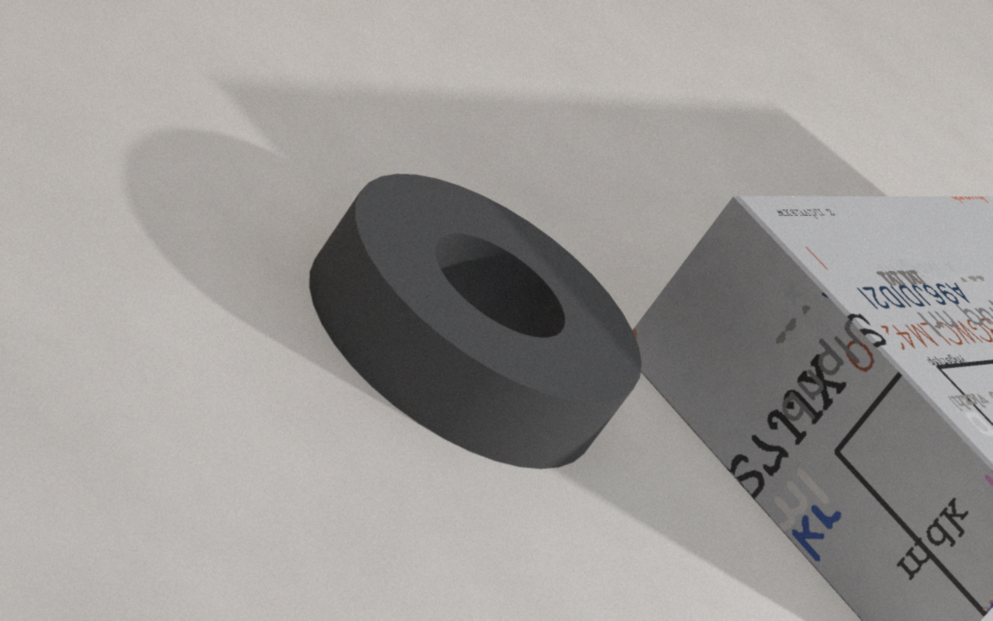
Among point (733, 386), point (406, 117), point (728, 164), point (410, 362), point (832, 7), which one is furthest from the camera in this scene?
point (832, 7)

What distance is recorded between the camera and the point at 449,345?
1.800 ft

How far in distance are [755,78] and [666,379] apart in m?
0.217

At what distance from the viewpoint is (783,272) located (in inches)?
23.81

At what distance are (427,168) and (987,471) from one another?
0.154m

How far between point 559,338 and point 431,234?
0.113ft

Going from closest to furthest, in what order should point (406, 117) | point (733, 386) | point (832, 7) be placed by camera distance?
point (733, 386), point (406, 117), point (832, 7)

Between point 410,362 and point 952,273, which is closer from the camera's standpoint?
point 410,362

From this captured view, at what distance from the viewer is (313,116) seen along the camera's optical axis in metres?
0.638

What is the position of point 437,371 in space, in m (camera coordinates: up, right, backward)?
(-0.012, -0.012, -0.551)

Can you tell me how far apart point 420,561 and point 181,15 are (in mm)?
177

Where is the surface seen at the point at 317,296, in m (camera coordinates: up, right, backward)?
(0.003, -0.037, -0.569)

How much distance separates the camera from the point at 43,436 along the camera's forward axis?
0.482 metres

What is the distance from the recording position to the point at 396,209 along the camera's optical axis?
1.903 feet

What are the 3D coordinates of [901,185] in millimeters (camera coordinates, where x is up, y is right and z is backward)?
(37, 120, -821)

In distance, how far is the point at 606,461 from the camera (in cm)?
58.8

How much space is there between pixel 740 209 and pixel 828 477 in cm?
6.2

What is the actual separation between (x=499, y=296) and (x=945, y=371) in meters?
0.098

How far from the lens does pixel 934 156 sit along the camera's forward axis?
85.7cm

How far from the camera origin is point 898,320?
60.8cm

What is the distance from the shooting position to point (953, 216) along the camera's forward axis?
2.228 feet

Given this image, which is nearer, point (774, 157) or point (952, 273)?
point (952, 273)

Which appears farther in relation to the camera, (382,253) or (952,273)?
(952,273)
